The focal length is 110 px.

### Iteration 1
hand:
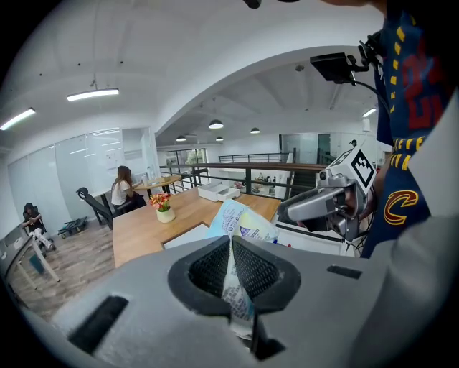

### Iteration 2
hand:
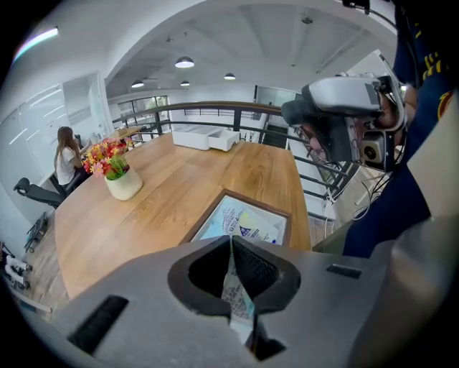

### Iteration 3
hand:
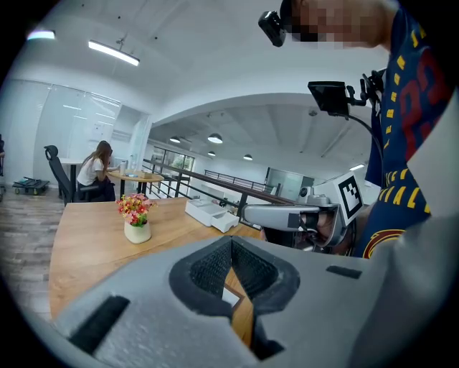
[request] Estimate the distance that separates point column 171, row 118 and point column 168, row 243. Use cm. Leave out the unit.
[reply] 293
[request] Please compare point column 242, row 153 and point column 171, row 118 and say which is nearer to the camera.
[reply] point column 171, row 118
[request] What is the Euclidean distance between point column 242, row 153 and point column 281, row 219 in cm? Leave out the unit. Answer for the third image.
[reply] 672
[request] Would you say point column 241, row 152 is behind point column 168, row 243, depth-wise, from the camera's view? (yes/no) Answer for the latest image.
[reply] yes
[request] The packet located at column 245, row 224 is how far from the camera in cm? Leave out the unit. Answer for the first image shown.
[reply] 12
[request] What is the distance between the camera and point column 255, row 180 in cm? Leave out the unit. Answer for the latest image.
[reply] 658
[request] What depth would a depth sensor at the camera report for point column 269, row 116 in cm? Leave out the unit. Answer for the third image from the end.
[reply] 530
